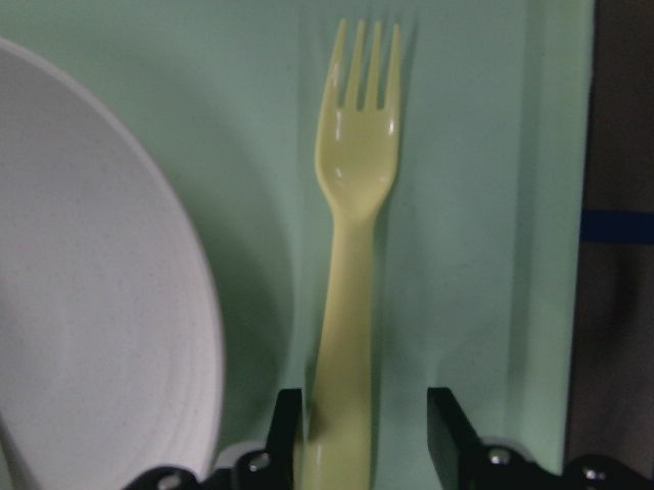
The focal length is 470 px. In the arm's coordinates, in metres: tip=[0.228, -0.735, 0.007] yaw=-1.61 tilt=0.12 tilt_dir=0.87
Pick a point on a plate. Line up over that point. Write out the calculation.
Plate: pixel (112, 356)
Spot straight below the gripper: (364, 417)
Offset right in the picture ≈ -0.087 m
Offset up in the picture ≈ 0.022 m
Picture right, in the arm's axes = (cos(yaw), sin(yaw)) = (cos(-1.61), sin(-1.61)) = (-0.039, -0.999)
Picture up, in the arm's axes = (-sin(yaw), cos(yaw)) = (0.999, -0.039)
Move = offset right * picture right + offset up * picture up = -0.087 * (-0.039, -0.999) + 0.022 * (0.999, -0.039) = (0.025, 0.086) m
Target = tip + move = (0.228, -0.735) + (0.025, 0.086) = (0.253, -0.649) m
Distance to move = sqrt(0.025^2 + 0.086^2) = 0.090 m
Lined up before the move (within 0.02 m)? 0.090 >= 0.02, so no
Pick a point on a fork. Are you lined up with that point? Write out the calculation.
Fork: pixel (358, 138)
Spot straight below the gripper: (364, 417)
Offset right in the picture ≈ 0.000 m
Offset up in the picture ≈ 0.093 m
Picture right, in the arm's axes = (cos(yaw), sin(yaw)) = (cos(-1.61), sin(-1.61)) = (-0.039, -0.999)
Picture up, in the arm's axes = (-sin(yaw), cos(yaw)) = (0.999, -0.039)
Move = offset right * picture right + offset up * picture up = 0.000 * (-0.039, -0.999) + 0.093 * (0.999, -0.039) = (0.093, -0.004) m
Target = tip + move = (0.228, -0.735) + (0.093, -0.004) = (0.321, -0.739) m
Distance to move = sqrt(0.093^2 + (-0.004)^2) = 0.093 m
Lined up (within 0.02 m)? 0.093 >= 0.02, so no
